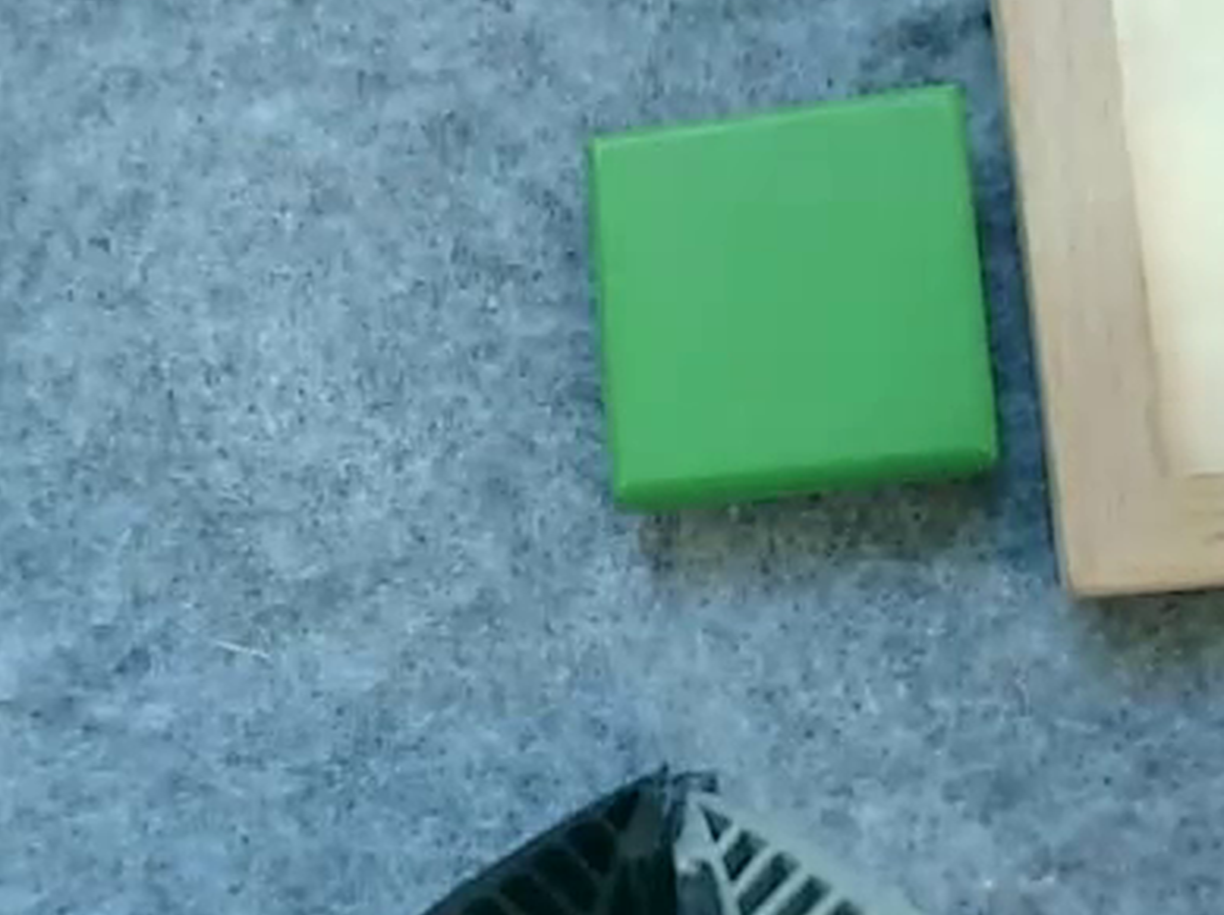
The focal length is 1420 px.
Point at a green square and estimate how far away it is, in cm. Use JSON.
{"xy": [785, 256], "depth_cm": 12.4}
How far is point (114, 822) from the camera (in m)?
0.14
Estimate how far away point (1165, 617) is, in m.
0.13
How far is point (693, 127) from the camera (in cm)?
12.7
